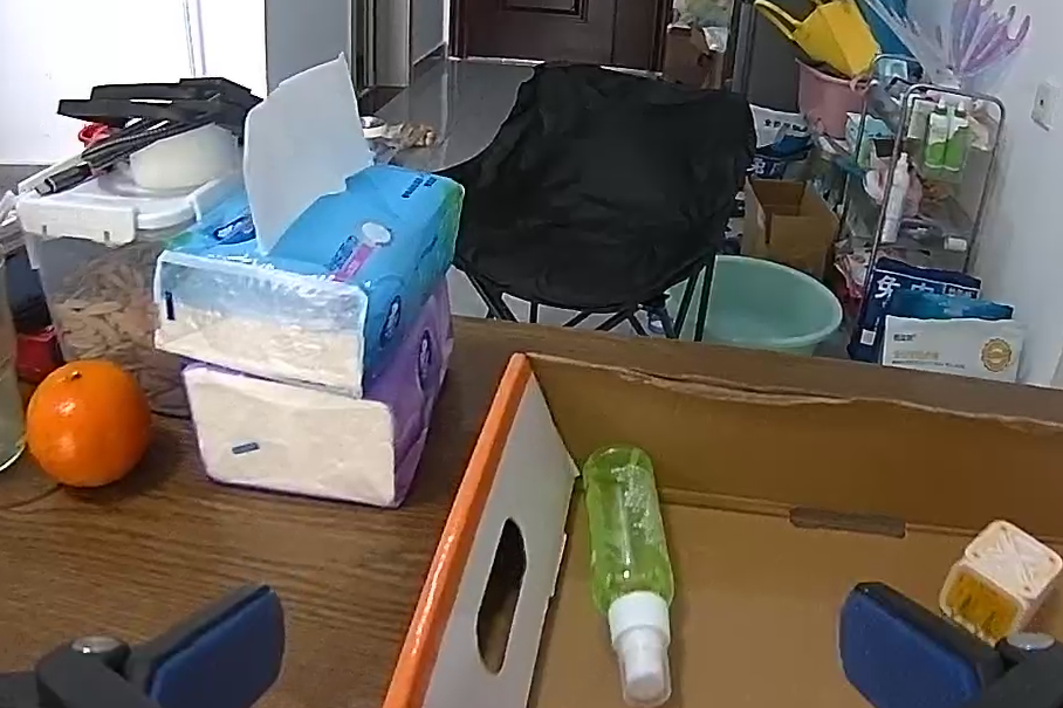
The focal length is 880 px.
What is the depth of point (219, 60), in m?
2.44
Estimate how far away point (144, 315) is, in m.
0.41
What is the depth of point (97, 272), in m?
0.39
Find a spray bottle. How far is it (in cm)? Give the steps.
Position in the image: (630, 548)
Edges: (590, 582), (672, 573)
Size in pixels = √((672 − 590)² + (582 − 573)²) = 82 px
Physical size ≈ 3.2 cm
Depth = focal length × physical size ÷ size in pixels = 880 × 3.2 ÷ 82 = 34.3 cm
